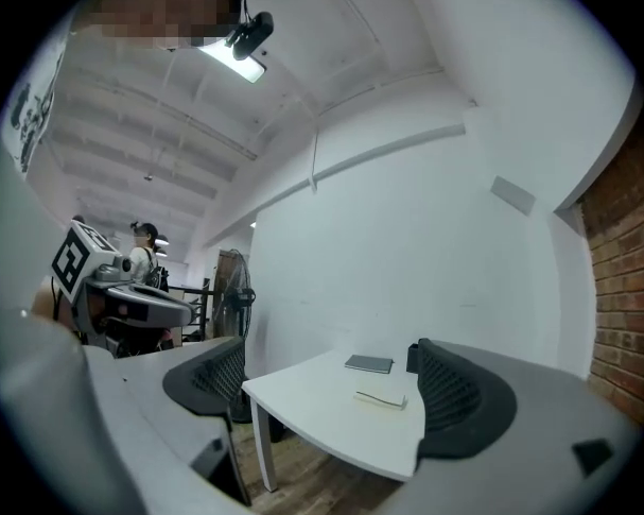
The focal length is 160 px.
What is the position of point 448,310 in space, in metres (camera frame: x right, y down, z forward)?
(0.628, 0.265, 0.654)

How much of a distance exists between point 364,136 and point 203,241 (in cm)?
477.1

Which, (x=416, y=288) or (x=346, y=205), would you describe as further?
(x=346, y=205)

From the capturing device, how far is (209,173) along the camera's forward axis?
3.092 meters

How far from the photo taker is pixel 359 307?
966 mm

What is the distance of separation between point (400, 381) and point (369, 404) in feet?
0.685

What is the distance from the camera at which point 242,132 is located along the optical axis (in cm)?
218.7

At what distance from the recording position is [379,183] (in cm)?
105.3

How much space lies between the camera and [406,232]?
874 millimetres

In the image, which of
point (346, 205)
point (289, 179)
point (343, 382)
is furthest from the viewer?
point (289, 179)

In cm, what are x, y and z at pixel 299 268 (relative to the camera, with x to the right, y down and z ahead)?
(-19.3, 9.2, 137.7)

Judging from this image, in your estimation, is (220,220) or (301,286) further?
(220,220)

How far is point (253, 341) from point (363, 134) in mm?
2390

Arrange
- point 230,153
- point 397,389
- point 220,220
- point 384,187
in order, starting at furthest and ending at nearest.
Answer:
point 220,220, point 230,153, point 384,187, point 397,389

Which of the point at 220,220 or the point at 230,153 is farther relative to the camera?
the point at 220,220

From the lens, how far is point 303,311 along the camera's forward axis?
124.3 centimetres

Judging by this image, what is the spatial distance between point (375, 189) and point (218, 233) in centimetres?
331.7

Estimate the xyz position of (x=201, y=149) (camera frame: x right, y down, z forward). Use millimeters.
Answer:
(-2520, -2247, 2505)

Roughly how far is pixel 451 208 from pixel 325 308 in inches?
40.43

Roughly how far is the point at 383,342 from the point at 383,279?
0.365 m

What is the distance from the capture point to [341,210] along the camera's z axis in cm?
121.8

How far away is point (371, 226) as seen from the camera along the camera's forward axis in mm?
1028

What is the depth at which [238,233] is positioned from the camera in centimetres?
310.8
